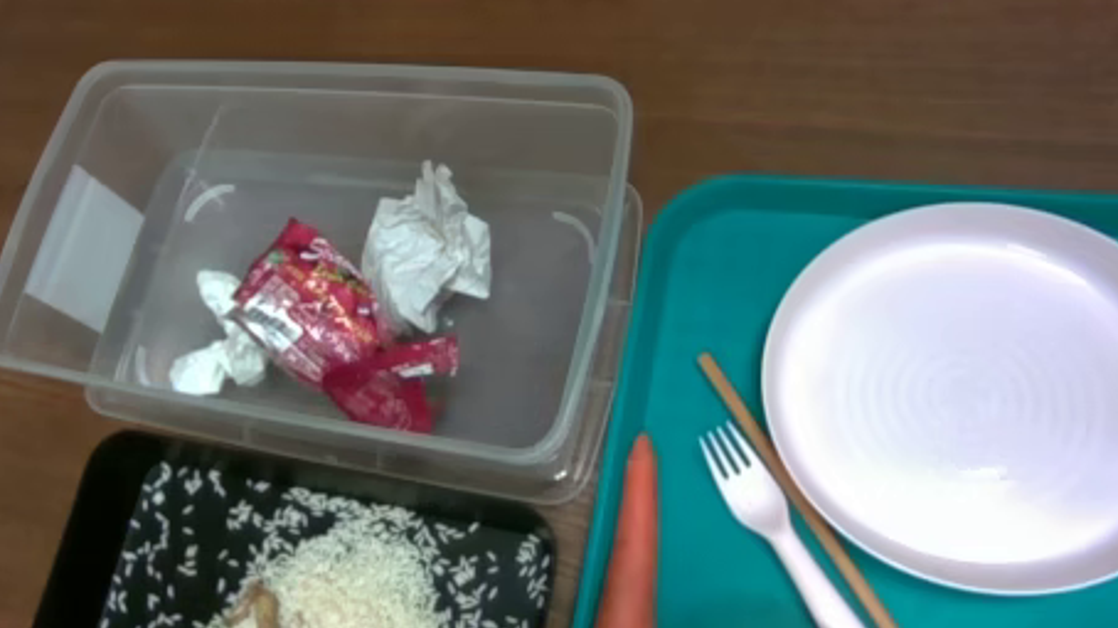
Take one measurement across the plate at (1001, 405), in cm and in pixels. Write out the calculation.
Physical size ≈ 18.4 cm
Opposite edges: (997, 205), (997, 592)
Size in the image = 592 − 205 = 387 px
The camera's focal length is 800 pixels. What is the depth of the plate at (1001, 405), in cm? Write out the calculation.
Depth = focal length × physical size ÷ size in the image = 800 × 18.4 ÷ 387 = 38.0 cm
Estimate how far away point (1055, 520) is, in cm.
35.0
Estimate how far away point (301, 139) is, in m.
0.467
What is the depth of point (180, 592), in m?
0.448
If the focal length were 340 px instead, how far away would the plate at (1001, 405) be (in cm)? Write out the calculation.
Depth = focal length × physical size ÷ size in the image = 340 × 18.4 ÷ 387 = 16.2 cm
